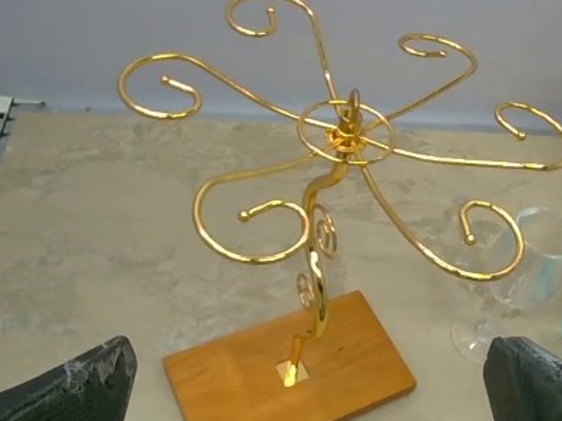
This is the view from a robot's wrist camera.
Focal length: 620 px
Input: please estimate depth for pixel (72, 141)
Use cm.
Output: 80.0 centimeters
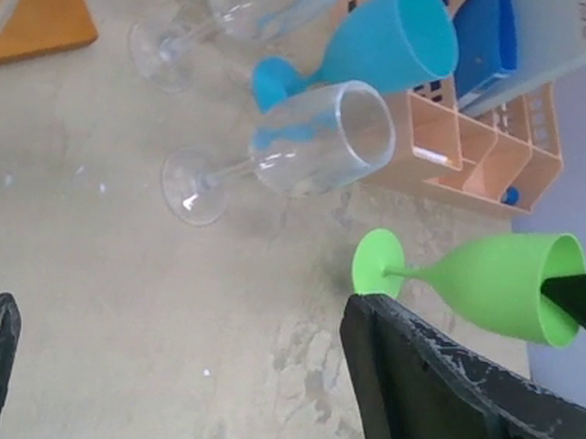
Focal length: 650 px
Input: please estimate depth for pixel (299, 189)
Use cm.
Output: 44.2 centimeters
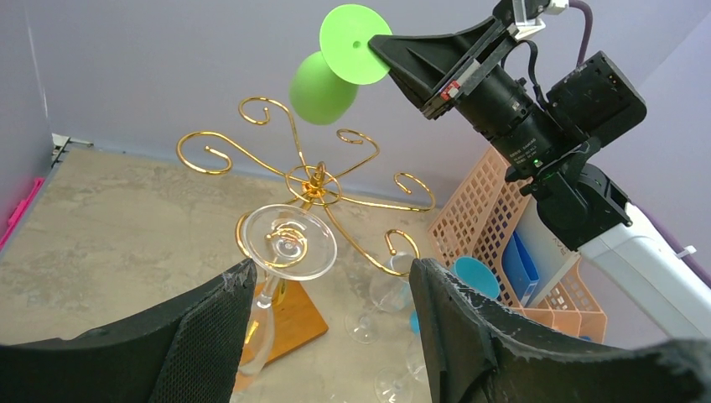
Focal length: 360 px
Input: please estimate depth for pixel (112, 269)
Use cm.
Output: 54.1 centimeters
